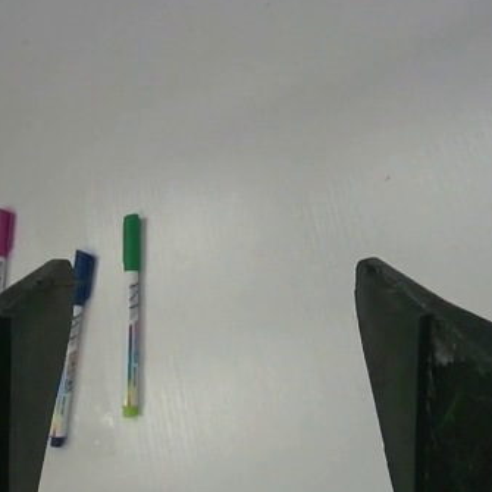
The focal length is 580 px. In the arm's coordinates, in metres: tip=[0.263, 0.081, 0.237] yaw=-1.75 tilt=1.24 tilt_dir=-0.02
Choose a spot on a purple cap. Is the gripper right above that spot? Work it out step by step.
Purple cap: pixel (5, 218)
Going straight down, the gripper lands at: (375, 341)
Offset right in the picture ≈ -0.288 m
Offset up in the picture ≈ 0.108 m
Picture right, in the arm's axes = (cos(yaw), sin(yaw)) = (cos(-1.75), sin(-1.75)) = (-0.178, -0.984)
Picture up, in the arm's axes = (-sin(yaw), cos(yaw)) = (0.984, -0.178)
Move = offset right × picture right + offset up × picture up = -0.288 × (-0.178, -0.984) + 0.108 × (0.984, -0.178) = (0.158, 0.264) m
Target = tip + move = (0.263, 0.081) + (0.158, 0.264) = (0.421, 0.345) m
Distance to move = √(0.158² + 0.264²) = 0.308 m
Lined up (within 0.02 m)? 0.308 ≥ 0.02, so no
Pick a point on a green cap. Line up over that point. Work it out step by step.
Green cap: pixel (131, 223)
Going straight down, the gripper lands at: (375, 341)
Offset right in the picture ≈ -0.169 m
Offset up in the picture ≈ 0.090 m
Picture right, in the arm's axes = (cos(yaw), sin(yaw)) = (cos(-1.75), sin(-1.75)) = (-0.178, -0.984)
Picture up, in the arm's axes = (-sin(yaw), cos(yaw)) = (0.984, -0.178)
Move = offset right × picture right + offset up × picture up = -0.169 × (-0.178, -0.984) + 0.090 × (0.984, -0.178) = (0.119, 0.150) m
Target = tip + move = (0.263, 0.081) + (0.119, 0.150) = (0.382, 0.231) m
Distance to move = √(0.119² + 0.150²) = 0.191 m
Lined up before moving (within 0.02 m)? 0.191 ≥ 0.02, so no
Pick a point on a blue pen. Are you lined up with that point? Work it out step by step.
Blue pen: pixel (85, 260)
Going straight down, the gripper lands at: (375, 341)
Offset right in the picture ≈ -0.205 m
Offset up in the picture ≈ 0.066 m
Picture right, in the arm's axes = (cos(yaw), sin(yaw)) = (cos(-1.75), sin(-1.75)) = (-0.178, -0.984)
Picture up, in the arm's axes = (-sin(yaw), cos(yaw)) = (0.984, -0.178)
Move = offset right × picture right + offset up × picture up = -0.205 × (-0.178, -0.984) + 0.066 × (0.984, -0.178) = (0.101, 0.190) m
Target = tip + move = (0.263, 0.081) + (0.101, 0.190) = (0.364, 0.271) m
Distance to move = √(0.101² + 0.190²) = 0.215 m
Lined up (within 0.02 m)? 0.215 ≥ 0.02, so no
